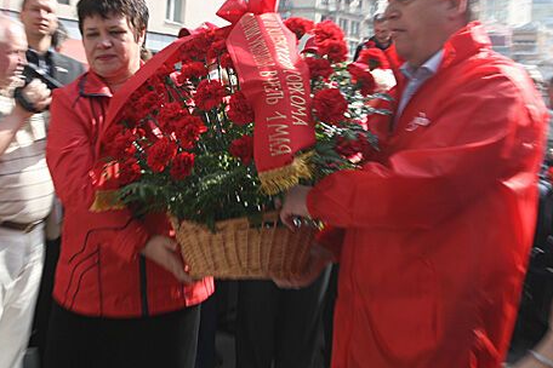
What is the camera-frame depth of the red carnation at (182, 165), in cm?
204.7
